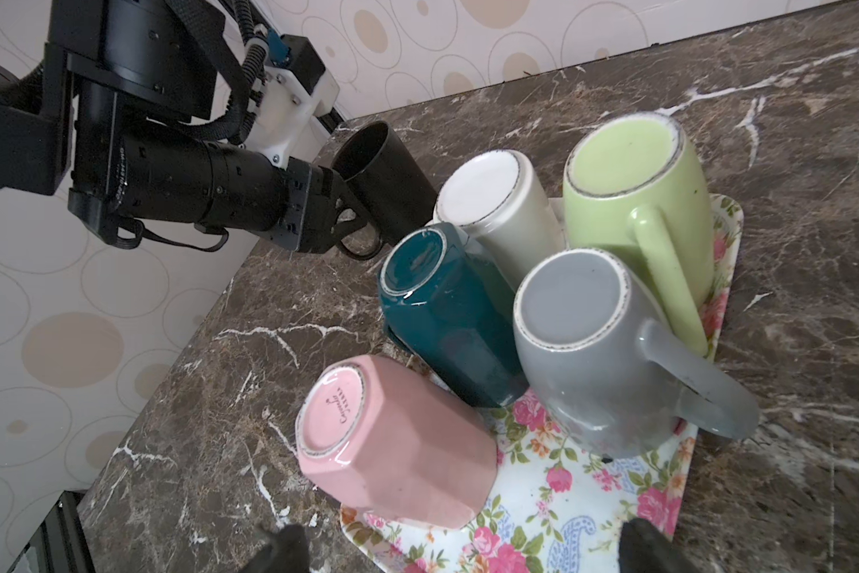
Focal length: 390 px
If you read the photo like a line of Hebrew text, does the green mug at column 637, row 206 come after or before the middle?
Before.

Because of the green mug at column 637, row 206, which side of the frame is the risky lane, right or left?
Right.

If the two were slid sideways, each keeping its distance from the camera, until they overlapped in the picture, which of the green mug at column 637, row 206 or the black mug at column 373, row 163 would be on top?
The green mug.

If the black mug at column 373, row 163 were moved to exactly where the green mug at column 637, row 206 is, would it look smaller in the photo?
No.

